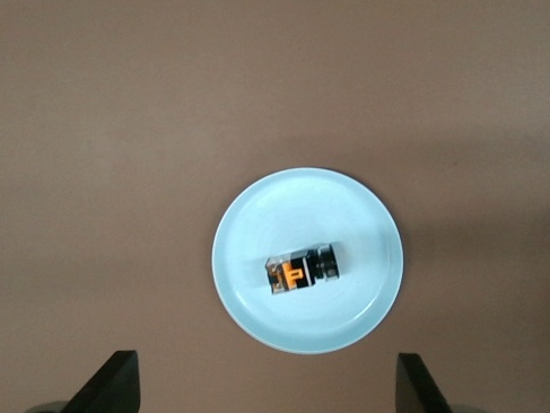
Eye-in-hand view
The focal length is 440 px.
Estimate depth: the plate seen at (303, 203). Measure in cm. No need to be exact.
43 cm
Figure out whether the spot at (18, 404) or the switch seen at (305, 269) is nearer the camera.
the switch seen at (305, 269)
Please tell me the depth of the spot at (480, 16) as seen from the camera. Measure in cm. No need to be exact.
39 cm
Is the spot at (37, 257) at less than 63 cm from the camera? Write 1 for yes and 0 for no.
1
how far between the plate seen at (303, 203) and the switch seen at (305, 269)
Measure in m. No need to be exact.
0.06 m
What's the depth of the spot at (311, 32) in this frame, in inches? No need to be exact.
16 in
